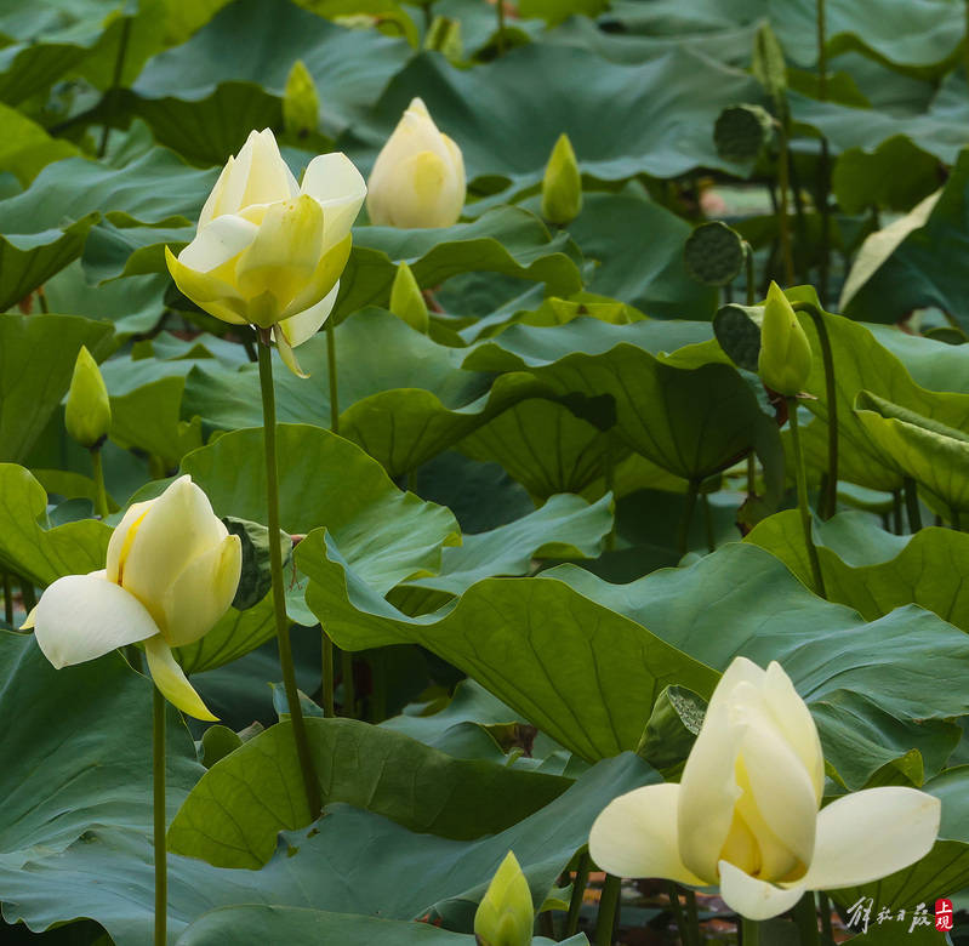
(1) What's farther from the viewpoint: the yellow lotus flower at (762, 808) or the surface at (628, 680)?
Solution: surface at (628, 680)
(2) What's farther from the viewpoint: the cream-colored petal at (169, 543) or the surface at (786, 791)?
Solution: cream-colored petal at (169, 543)
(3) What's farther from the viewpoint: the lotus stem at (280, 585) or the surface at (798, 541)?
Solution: surface at (798, 541)
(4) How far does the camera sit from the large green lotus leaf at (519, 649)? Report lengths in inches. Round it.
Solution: 62
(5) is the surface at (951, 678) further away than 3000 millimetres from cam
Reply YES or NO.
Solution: NO.
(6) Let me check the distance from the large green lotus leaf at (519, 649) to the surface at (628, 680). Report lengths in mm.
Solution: 83
